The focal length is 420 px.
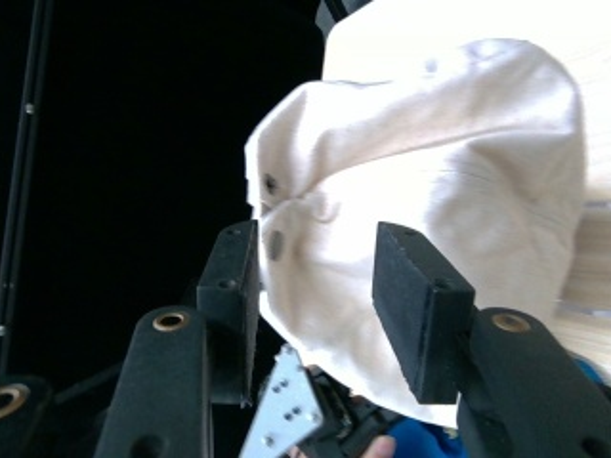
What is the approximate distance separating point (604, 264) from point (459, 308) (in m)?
0.29

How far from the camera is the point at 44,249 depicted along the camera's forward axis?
3.228 feet

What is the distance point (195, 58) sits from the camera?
1174 millimetres

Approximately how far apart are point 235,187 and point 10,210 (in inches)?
23.25

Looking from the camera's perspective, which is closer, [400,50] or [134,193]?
[400,50]

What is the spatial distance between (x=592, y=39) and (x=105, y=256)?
3.518 feet

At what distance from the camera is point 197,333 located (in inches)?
2.68

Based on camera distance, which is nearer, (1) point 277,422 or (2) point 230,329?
(2) point 230,329

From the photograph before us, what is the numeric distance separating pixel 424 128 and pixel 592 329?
0.755 ft

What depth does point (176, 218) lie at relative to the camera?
116.8 centimetres

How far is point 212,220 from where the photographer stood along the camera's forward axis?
1.23m

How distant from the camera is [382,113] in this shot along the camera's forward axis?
0.18m

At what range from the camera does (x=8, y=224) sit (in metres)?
0.93

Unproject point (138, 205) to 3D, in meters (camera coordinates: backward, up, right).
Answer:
(-1.105, 0.065, -0.456)

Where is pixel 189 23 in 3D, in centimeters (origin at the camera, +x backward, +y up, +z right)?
(-115.9, 58.5, -33.0)

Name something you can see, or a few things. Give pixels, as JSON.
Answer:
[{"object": "white cap", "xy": [432, 163]}]

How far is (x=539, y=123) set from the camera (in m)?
0.18

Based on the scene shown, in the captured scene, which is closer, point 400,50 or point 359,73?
point 400,50
